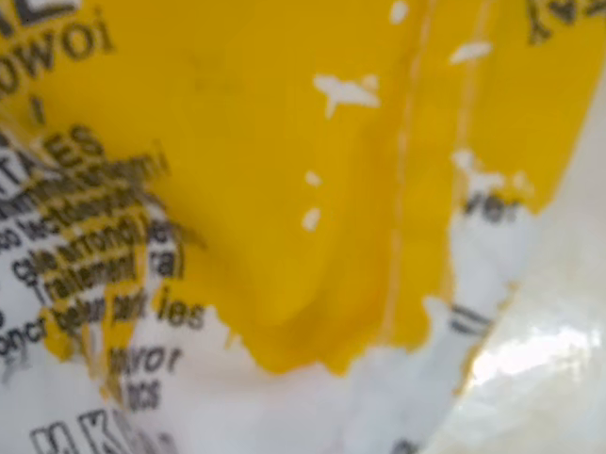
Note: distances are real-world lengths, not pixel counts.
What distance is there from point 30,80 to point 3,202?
0.018 meters

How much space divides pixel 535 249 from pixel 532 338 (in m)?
0.014

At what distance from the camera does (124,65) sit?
9.0 cm

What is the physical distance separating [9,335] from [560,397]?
0.093 m

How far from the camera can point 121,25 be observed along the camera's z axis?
0.294ft

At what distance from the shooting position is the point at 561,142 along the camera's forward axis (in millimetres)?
105

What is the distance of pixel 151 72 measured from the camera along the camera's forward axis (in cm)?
9.1

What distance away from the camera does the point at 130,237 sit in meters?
0.093

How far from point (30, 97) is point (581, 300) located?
0.307 ft

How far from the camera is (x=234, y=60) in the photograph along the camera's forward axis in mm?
91

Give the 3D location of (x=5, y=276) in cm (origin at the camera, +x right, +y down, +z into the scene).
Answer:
(-4.8, 0.7, 9.5)

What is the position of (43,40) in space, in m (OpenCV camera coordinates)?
(-0.038, -0.025, 0.089)

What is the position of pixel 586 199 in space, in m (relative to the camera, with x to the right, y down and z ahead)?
(0.044, -0.004, 0.111)

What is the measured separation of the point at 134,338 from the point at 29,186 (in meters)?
0.028

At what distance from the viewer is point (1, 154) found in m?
0.093

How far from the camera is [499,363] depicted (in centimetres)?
11.2

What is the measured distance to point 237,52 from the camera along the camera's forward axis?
0.300 ft
